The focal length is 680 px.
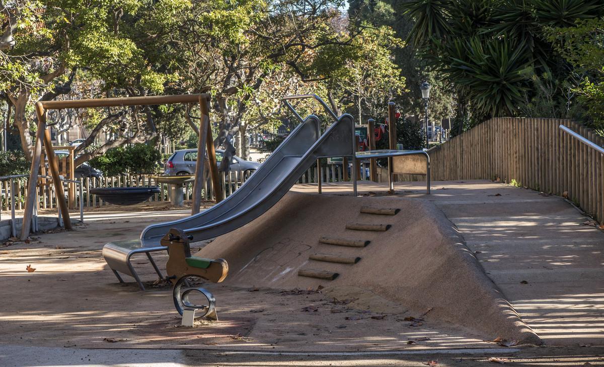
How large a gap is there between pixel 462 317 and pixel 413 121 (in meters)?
48.5

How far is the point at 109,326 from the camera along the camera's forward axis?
630 cm

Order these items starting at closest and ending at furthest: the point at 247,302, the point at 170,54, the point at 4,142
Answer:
the point at 247,302 → the point at 170,54 → the point at 4,142

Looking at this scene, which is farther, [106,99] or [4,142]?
[4,142]

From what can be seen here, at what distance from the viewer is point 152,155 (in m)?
25.6

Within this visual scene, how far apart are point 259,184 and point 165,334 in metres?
5.42

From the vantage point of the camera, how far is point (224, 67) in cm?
2431

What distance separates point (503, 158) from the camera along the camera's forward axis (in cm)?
1263

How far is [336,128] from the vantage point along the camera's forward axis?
1002cm

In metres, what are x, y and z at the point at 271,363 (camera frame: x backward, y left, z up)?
(-4.87, 0.22, -1.29)

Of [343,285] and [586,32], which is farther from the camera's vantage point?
[586,32]

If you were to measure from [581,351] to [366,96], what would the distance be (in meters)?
37.5

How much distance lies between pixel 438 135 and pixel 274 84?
4325 cm

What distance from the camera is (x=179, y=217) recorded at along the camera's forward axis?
1720 centimetres

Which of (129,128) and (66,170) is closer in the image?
(66,170)

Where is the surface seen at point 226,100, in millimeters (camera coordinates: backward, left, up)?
(-24812, 2765, 3022)

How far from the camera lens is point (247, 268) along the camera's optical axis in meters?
9.21

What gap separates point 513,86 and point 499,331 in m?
10.3

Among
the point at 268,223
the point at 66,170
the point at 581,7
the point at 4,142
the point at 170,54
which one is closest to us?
the point at 268,223

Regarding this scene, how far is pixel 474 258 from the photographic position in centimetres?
732

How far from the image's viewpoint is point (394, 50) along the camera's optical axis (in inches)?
1791

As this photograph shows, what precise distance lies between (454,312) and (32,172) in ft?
33.8

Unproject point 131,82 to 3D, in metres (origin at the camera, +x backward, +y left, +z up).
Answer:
(-22.30, 5.61, 3.31)
